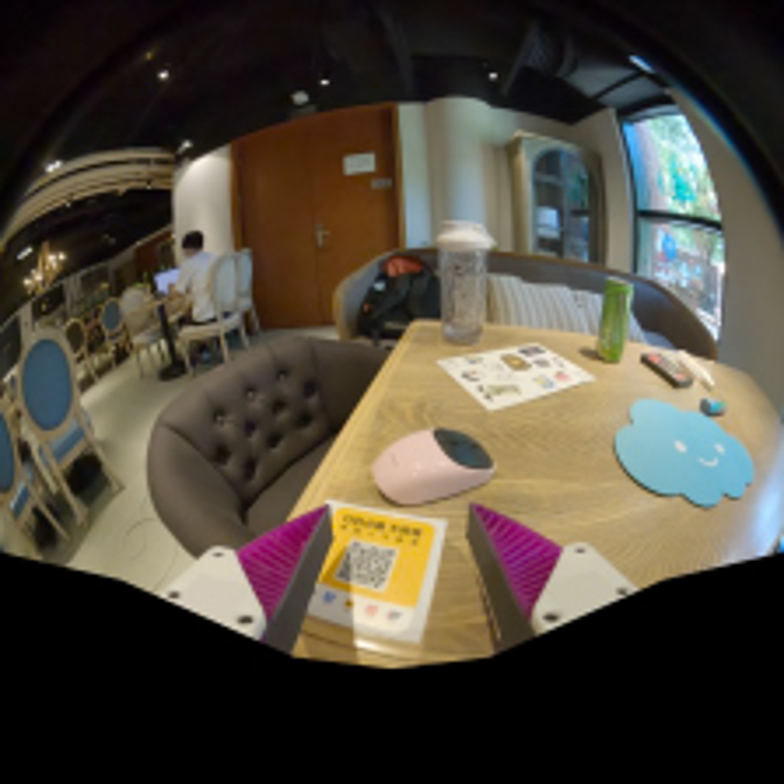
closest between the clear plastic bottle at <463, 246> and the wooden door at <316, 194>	The clear plastic bottle
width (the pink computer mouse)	57 millimetres
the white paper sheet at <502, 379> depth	413 millimetres
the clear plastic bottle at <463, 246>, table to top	202 millimetres
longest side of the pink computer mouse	98 millimetres
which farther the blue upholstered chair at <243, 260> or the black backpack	The blue upholstered chair
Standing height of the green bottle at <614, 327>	143 millimetres
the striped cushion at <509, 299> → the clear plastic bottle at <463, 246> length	849 millimetres
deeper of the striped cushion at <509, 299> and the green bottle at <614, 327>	The striped cushion
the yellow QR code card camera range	187 millimetres
